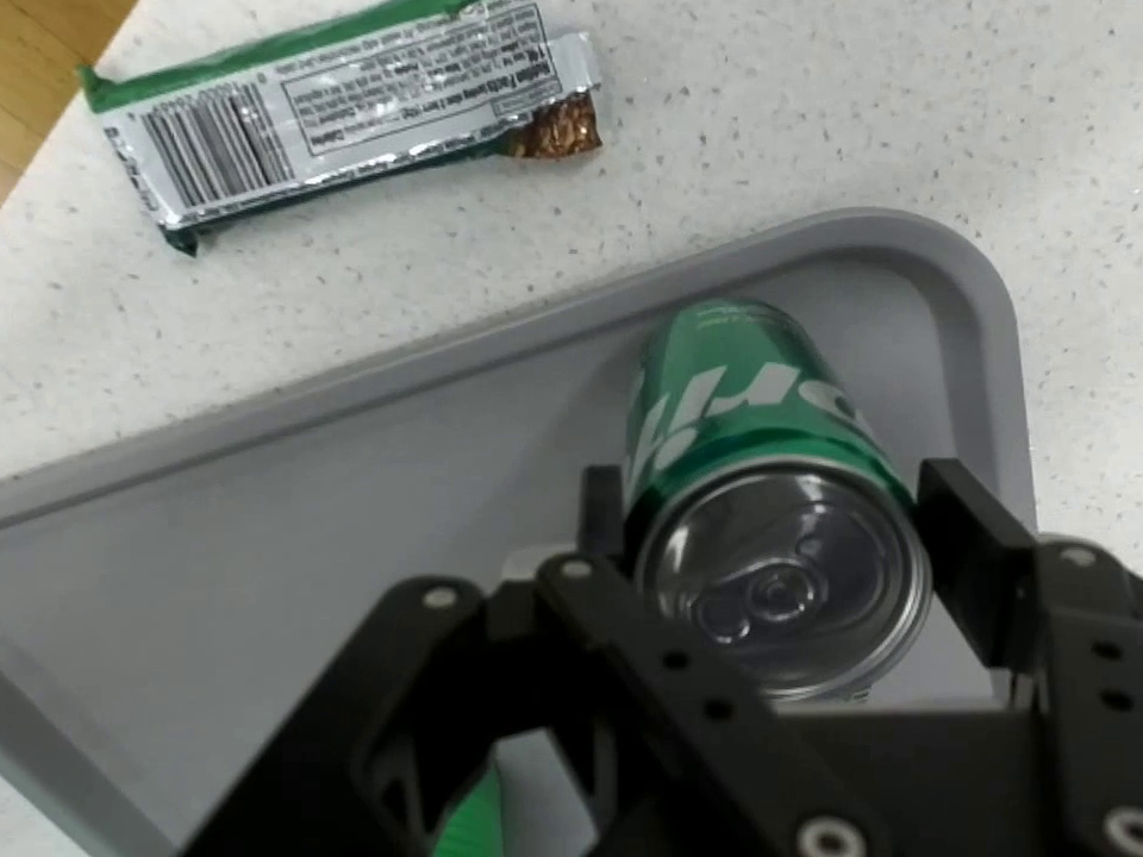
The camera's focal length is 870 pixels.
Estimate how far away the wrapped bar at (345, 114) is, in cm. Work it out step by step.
Actual span ≈ 12.6 cm
Edges: (124, 164), (592, 60)
Span in the image = √((592 − 124)² + (164 − 60)²) = 479 px
Distance from the camera = focal length × actual span ÷ span in the image = 870 × 12.6 ÷ 479 = 22.9 cm
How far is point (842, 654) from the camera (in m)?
0.161
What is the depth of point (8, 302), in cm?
26.9
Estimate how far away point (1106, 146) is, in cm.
26.2
